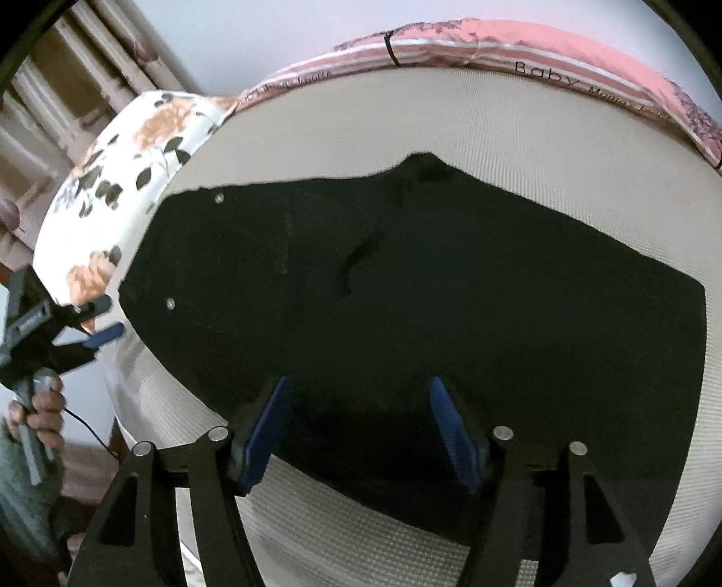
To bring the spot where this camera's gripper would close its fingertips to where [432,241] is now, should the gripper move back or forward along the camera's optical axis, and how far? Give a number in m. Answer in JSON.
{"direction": "forward", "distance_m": 0.042}

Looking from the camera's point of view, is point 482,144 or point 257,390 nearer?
point 257,390

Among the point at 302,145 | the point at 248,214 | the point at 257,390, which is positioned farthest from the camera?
the point at 302,145

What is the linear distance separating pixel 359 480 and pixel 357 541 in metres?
0.038

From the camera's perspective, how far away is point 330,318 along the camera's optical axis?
170 millimetres

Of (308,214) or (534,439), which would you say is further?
(308,214)

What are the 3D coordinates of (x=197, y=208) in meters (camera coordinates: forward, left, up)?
(0.235, 0.164, 0.100)

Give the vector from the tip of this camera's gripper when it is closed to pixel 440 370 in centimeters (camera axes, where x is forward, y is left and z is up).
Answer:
(0.9, -4.1, 0.3)

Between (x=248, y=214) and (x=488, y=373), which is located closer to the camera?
(x=488, y=373)

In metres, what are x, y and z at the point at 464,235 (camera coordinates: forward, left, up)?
(0.167, -0.067, 0.046)

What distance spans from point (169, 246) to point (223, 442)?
246mm

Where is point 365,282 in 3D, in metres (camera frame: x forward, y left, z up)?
(0.174, -0.004, 0.015)

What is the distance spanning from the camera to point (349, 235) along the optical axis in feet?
0.629

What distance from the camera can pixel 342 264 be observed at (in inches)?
7.24

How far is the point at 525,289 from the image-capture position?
0.141 m

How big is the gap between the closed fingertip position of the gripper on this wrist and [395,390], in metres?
0.022

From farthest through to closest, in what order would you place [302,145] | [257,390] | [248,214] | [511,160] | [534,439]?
[302,145] → [248,214] → [511,160] → [257,390] → [534,439]

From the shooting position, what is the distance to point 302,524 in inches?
4.78

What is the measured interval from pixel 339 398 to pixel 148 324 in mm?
211

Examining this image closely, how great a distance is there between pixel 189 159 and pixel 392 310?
0.559 m

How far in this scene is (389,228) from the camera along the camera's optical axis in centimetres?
18.4

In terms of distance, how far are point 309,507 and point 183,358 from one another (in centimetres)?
15.1

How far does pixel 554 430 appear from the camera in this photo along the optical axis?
0.344ft

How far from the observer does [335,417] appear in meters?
0.144

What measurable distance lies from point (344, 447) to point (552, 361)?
0.396 ft

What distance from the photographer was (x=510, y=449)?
0.064m

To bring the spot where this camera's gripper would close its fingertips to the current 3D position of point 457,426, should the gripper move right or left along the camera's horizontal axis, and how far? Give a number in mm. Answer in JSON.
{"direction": "right", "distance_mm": 31}
